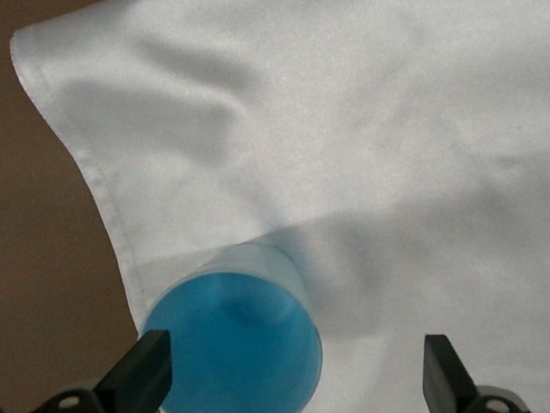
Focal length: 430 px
From the lens, the blue cup at (x=246, y=346) is about 24 cm away.
Centering the claw on the cloth at (x=429, y=107) means moving it 7 cm to the right and 10 cm up.
Along where the gripper points, the separation between its tips and the cloth at (x=429, y=107) is 8 cm.
To be in line with the blue cup at (x=246, y=346), the fingertips should slide 3 cm to the left.
